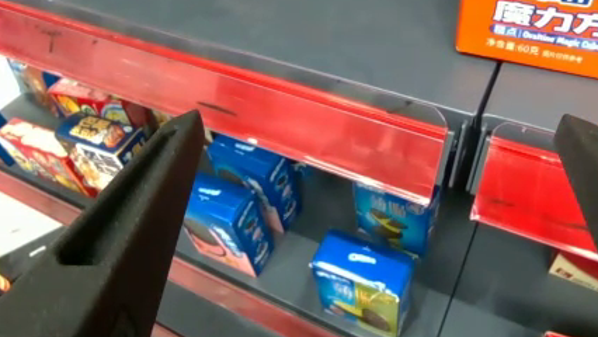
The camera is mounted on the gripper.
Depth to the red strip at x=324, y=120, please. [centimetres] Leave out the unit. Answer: 23.4
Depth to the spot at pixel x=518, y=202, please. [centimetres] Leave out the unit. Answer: 19.5
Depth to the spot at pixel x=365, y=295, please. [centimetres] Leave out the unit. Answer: 47.2
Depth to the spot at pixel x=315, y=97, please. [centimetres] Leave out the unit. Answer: 23.1
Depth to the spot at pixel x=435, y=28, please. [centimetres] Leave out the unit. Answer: 24.1
